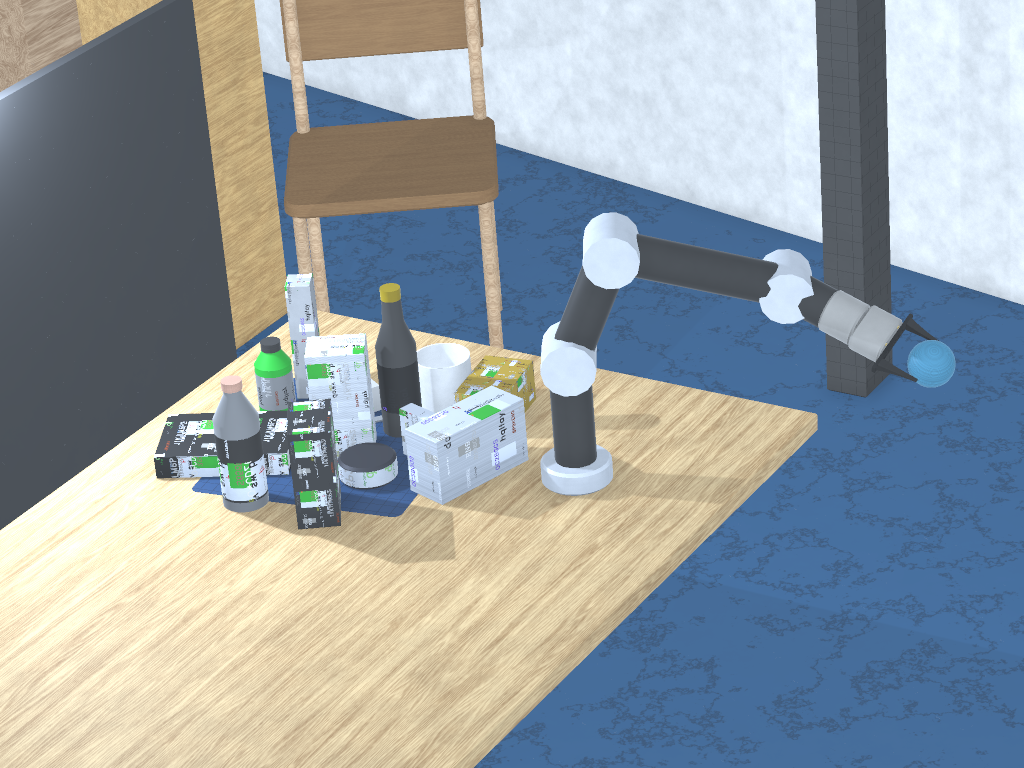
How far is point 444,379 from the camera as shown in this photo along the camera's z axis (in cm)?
475.6

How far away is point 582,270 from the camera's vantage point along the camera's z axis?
14.521 feet

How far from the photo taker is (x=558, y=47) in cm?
765.3

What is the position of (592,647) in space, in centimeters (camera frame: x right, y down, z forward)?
(10.6, 34.6, 422.8)

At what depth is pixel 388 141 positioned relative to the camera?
22.358 ft

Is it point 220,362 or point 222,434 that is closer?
point 222,434

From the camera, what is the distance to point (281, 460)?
4652 millimetres

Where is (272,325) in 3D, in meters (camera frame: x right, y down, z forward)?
(-0.530, -0.129, 7.118)

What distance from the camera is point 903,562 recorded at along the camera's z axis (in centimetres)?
602.1

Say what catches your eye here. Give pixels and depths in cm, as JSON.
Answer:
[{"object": "bottle", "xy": [274, 376], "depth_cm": 478.5}]

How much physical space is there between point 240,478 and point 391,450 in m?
0.229

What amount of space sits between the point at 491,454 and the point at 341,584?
1.120ft

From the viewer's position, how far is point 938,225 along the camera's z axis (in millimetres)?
7024

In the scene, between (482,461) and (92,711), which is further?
(482,461)

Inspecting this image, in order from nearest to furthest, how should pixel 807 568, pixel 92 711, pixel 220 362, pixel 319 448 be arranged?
pixel 92 711
pixel 319 448
pixel 220 362
pixel 807 568

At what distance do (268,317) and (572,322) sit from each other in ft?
8.948

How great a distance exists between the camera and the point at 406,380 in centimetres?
469.7

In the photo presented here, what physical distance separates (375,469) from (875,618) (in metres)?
1.556
